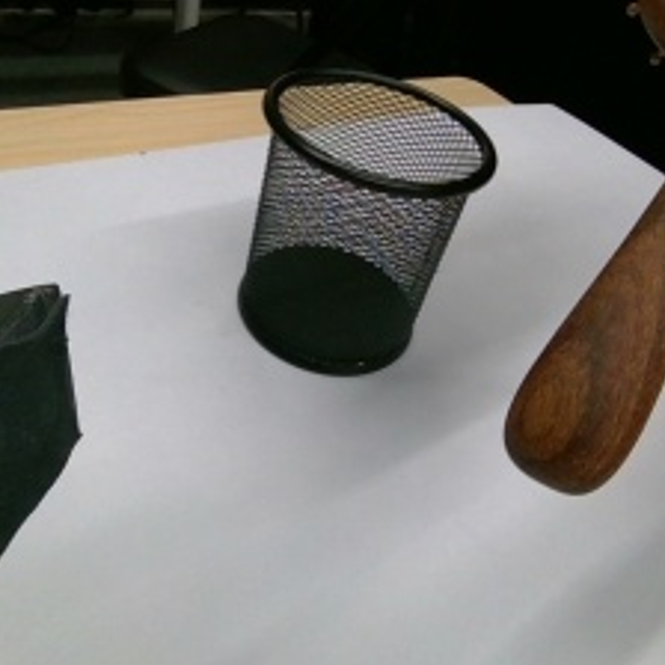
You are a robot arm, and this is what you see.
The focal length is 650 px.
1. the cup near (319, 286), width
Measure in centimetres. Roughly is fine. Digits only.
8
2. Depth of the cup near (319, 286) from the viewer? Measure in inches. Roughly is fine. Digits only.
10
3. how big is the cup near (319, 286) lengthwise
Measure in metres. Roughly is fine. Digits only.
0.13
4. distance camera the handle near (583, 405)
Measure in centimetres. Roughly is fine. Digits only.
15
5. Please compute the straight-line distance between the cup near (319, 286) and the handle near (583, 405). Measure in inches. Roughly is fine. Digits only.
5
